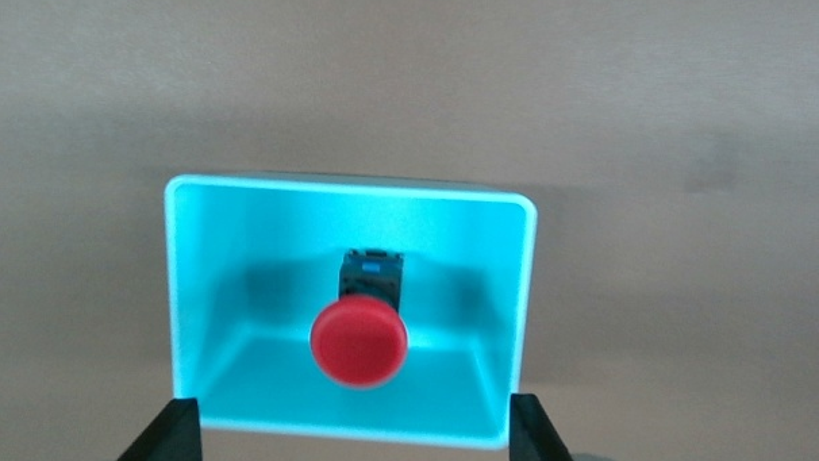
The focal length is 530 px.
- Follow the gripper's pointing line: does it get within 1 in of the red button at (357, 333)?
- yes
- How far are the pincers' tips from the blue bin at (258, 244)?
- around 142 mm
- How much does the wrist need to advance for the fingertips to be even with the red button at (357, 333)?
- around 40 mm
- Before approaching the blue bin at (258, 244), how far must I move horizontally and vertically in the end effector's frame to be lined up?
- 62 mm to the left, then 33 mm up
